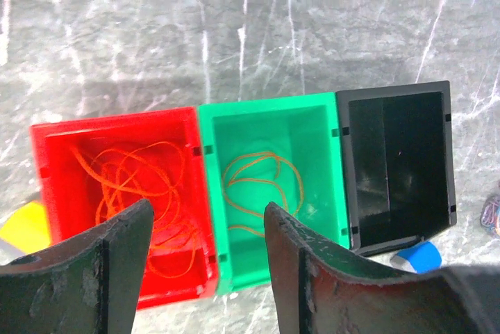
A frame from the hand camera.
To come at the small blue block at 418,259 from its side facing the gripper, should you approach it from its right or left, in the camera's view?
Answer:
left
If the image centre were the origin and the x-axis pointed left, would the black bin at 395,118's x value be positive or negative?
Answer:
negative
